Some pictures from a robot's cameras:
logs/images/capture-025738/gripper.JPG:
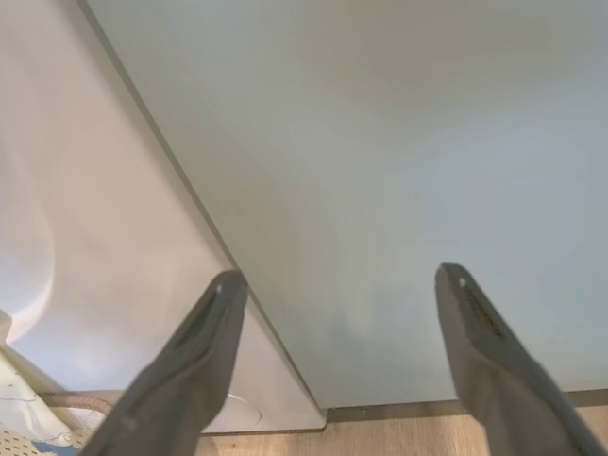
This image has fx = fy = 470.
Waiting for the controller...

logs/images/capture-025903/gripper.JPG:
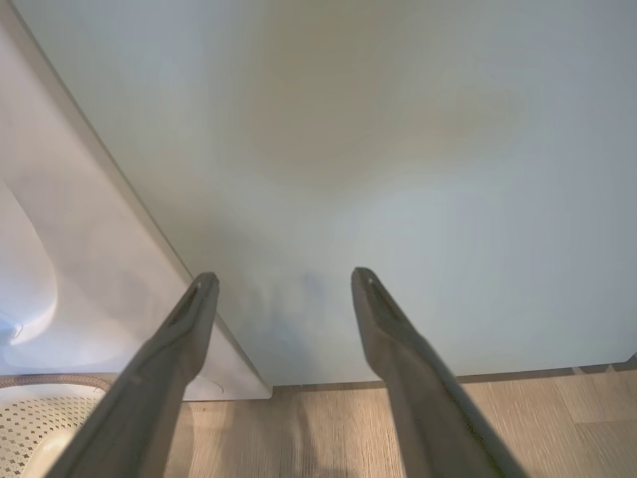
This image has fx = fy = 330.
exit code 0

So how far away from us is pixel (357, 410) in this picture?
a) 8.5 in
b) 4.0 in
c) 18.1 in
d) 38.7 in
c)

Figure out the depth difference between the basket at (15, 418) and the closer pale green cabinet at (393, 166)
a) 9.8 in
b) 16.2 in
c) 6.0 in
a)

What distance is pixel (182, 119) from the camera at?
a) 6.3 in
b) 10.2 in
a)

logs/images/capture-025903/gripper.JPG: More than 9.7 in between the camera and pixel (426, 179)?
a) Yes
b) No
b)

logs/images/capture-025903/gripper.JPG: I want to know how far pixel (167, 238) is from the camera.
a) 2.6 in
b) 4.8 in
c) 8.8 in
c)

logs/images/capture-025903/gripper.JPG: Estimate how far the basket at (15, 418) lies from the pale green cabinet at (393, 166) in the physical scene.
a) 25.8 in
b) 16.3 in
a)

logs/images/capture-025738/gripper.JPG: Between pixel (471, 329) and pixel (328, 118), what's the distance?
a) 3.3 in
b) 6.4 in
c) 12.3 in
b)

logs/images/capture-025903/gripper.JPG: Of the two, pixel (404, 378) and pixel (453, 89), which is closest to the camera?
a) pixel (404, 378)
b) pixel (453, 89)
a)

